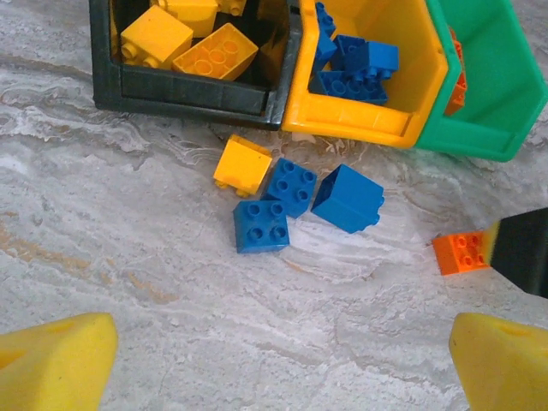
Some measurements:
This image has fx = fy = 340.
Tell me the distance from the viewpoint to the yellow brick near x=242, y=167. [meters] 0.226 m
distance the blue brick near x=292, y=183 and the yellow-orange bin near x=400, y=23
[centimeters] 18.1 cm
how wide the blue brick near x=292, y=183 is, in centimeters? 3.2 cm
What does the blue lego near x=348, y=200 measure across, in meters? 0.050 m
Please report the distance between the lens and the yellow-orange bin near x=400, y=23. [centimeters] 29.2 cm
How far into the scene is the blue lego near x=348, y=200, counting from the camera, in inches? 9.3 in
